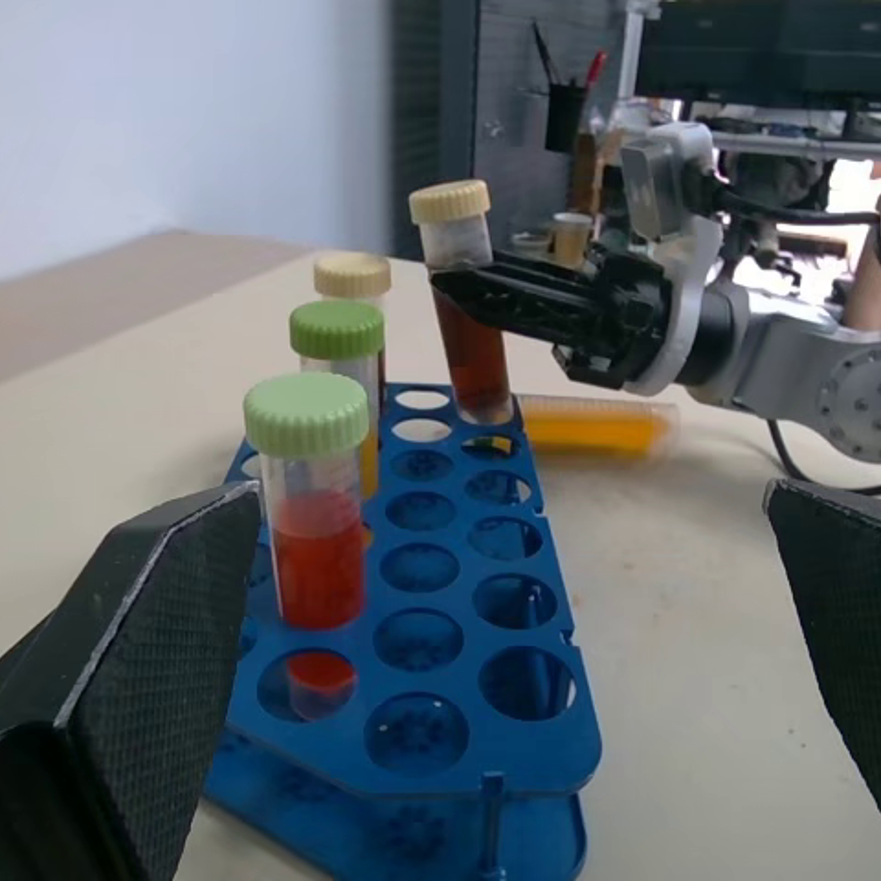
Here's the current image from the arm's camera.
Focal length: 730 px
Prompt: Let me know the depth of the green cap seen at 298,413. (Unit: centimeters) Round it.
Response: roughly 19 cm

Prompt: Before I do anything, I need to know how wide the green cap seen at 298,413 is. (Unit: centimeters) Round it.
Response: roughly 3 cm

